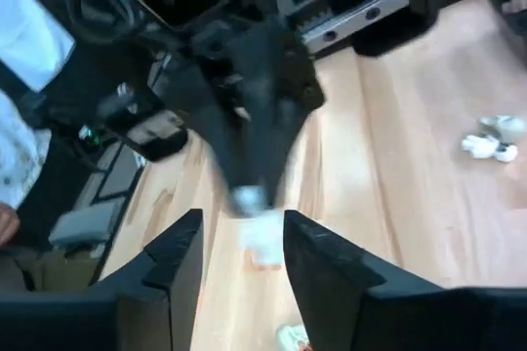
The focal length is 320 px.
left-right and up-down from the gripper axis to the beige-grey plastic skull at 506,127: Right by 8.6 inches, up by 0.1 inches.
